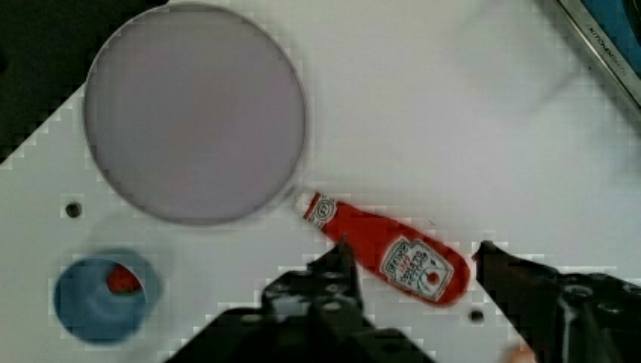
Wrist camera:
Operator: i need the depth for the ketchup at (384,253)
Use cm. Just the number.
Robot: 51.2
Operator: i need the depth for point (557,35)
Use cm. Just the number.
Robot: 55.8
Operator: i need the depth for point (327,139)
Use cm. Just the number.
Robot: 55.0
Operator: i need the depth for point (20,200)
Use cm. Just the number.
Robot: 53.8
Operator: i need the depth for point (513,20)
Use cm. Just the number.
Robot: 55.9
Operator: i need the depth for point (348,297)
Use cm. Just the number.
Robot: 11.8
